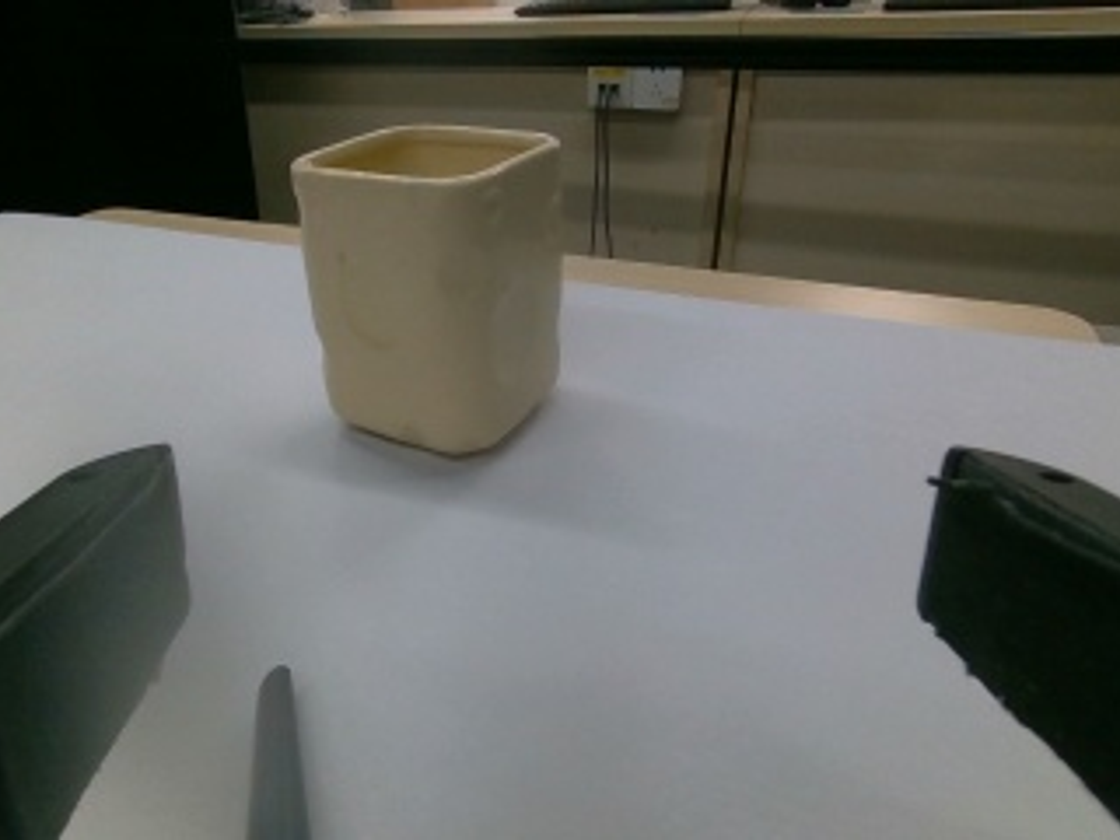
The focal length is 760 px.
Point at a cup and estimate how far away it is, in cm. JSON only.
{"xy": [432, 285], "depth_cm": 25.5}
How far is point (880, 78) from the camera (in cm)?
123.9
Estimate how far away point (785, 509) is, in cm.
26.0
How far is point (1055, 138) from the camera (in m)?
1.165
